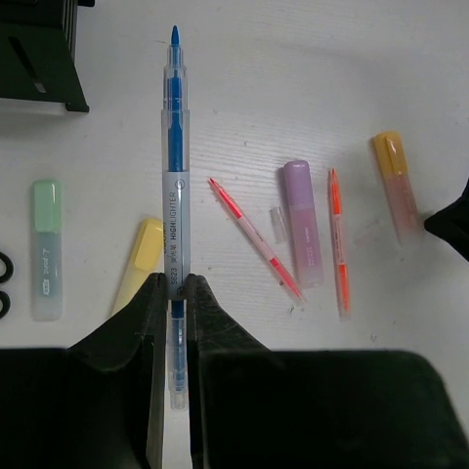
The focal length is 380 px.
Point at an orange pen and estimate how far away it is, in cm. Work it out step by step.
Pixel: (334, 188)
Endpoints: (331, 169), (345, 317)
Apparent size = sqrt((345 - 331)**2 + (317 - 169)**2) = 149 px
Actual size ~ 14.4 cm
Distance from the camera = focal length * actual size / apparent size = 380 * 14.4 / 149 = 36.7 cm
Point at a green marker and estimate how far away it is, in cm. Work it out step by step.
Pixel: (46, 191)
Endpoints: (47, 180), (47, 320)
Apparent size = 320 - 180 = 140 px
Actual size ~ 11.9 cm
Distance from the camera = focal length * actual size / apparent size = 380 * 11.9 / 140 = 32.3 cm
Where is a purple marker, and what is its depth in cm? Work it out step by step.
Pixel: (300, 194)
Endpoints: (295, 160), (312, 286)
Apparent size = sqrt((312 - 295)**2 + (286 - 160)**2) = 127 px
Actual size ~ 11.8 cm
Distance from the camera = focal length * actual size / apparent size = 380 * 11.8 / 127 = 35.3 cm
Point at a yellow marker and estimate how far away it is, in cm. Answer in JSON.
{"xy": [148, 249], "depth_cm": 32.8}
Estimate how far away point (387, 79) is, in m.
0.39
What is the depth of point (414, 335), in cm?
37.8
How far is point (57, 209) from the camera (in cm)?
32.6
